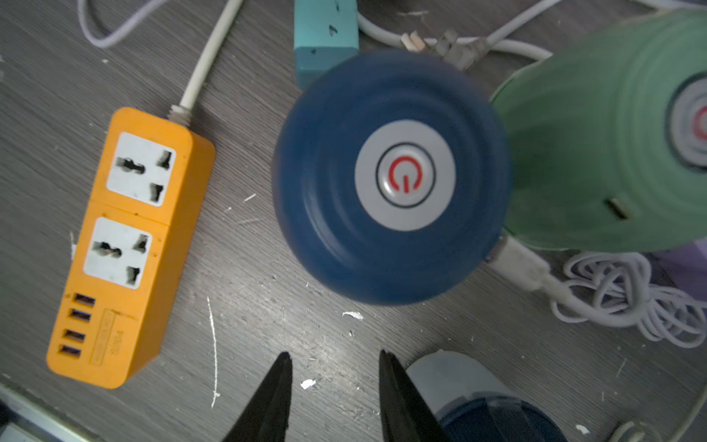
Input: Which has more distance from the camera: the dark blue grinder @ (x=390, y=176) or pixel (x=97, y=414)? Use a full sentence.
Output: Comparing how far pixel (x=97, y=414) and the dark blue grinder @ (x=390, y=176) are from the camera, the farther is pixel (x=97, y=414).
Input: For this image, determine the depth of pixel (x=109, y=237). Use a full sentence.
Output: Pixel (x=109, y=237) has a depth from the camera of 146 millimetres.
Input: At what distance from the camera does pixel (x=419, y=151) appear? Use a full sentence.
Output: Pixel (x=419, y=151) is at a depth of 68 millimetres.
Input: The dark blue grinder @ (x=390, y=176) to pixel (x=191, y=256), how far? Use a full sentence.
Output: The estimated distance from pixel (x=191, y=256) to the dark blue grinder @ (x=390, y=176) is 169 millimetres.
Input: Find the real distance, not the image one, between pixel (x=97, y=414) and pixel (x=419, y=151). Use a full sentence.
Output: Between pixel (x=97, y=414) and pixel (x=419, y=151), the distance is 277 millimetres.
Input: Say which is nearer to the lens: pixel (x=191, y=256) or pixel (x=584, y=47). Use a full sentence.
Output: Of pixel (x=191, y=256) and pixel (x=584, y=47), the lower depth value goes to pixel (x=584, y=47).
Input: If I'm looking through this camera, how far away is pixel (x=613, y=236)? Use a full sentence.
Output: From the viewpoint of this photo, pixel (x=613, y=236) is 82 millimetres away.
